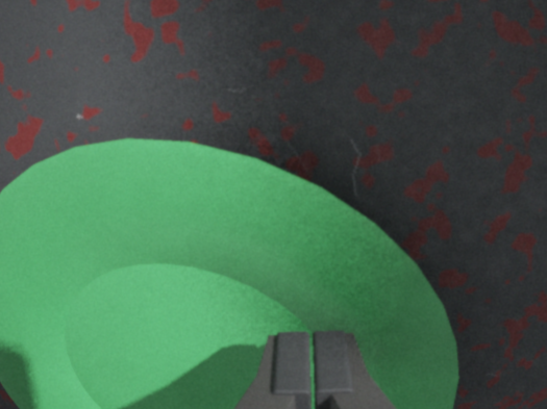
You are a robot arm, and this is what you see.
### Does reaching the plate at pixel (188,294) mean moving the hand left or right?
left

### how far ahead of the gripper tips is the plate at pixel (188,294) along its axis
1.4 cm

